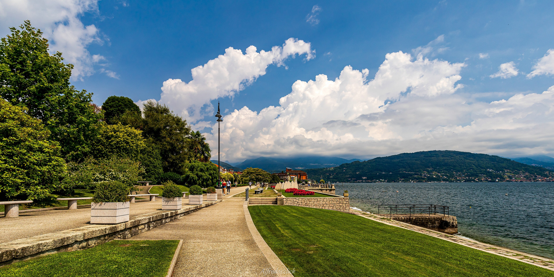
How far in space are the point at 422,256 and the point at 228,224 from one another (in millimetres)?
9000

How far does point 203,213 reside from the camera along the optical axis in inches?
655

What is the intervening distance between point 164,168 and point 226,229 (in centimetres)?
4026

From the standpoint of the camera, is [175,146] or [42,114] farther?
[175,146]

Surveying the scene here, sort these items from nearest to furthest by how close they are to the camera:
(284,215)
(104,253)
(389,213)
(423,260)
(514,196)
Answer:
(104,253) → (423,260) → (284,215) → (389,213) → (514,196)

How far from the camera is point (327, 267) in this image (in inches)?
262

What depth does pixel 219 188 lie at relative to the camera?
29.5 m

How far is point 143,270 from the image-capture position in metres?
5.46

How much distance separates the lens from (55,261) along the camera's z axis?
5.21 meters

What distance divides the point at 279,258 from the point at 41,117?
2326cm

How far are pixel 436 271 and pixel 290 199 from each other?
21009 mm

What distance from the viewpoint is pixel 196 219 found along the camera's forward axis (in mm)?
14016

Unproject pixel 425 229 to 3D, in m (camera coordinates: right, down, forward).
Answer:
(11.03, 6.72, 17.58)

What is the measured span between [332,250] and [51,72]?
2498 centimetres

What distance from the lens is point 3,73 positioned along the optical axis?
16.9 meters

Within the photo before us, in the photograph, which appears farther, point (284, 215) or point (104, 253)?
point (284, 215)

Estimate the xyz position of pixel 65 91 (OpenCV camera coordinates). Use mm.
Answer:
(-17741, -3922, 19875)

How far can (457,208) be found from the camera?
4672 centimetres

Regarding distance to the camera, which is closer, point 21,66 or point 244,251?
point 244,251

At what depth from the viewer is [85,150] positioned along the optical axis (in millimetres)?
22203

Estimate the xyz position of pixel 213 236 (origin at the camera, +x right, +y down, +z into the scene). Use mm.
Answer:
(-2618, 4072, 9820)

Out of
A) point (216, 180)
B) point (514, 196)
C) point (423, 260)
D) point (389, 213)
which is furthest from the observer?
point (514, 196)

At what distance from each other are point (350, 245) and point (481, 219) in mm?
37377
